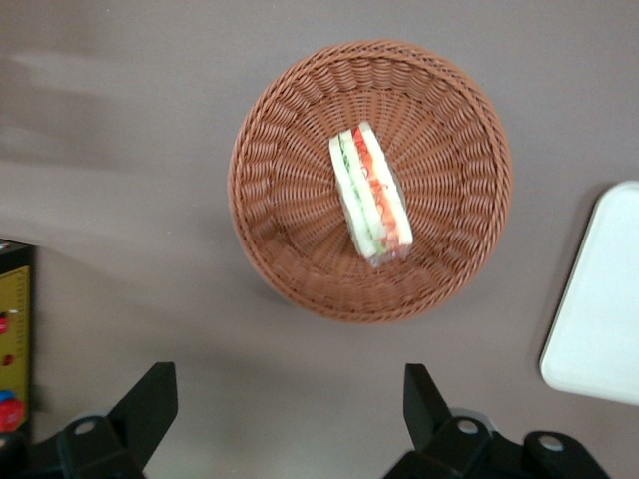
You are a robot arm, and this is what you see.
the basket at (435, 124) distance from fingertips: 34.6 cm.
